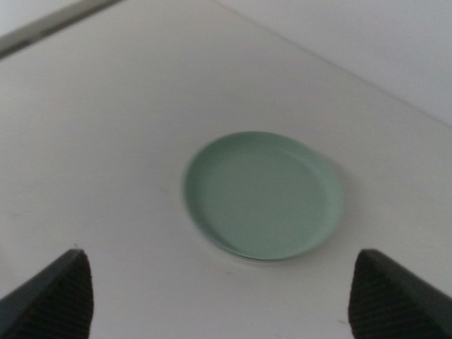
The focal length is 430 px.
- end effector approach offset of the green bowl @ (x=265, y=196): 37.1 cm
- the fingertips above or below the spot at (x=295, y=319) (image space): above
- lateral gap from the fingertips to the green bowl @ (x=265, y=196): 7.0 cm to the right
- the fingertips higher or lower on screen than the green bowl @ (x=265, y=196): lower
